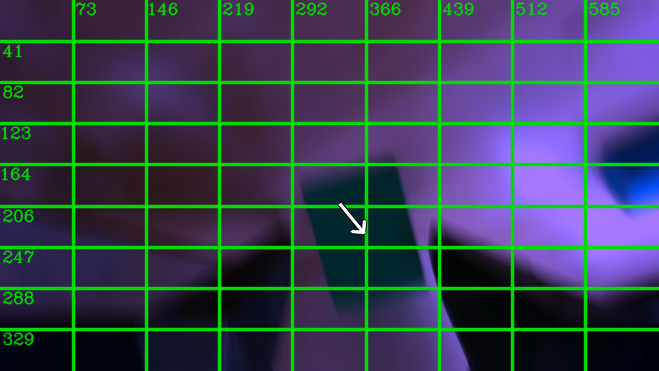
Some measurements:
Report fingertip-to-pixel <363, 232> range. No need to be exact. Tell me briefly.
approx 0.01 m

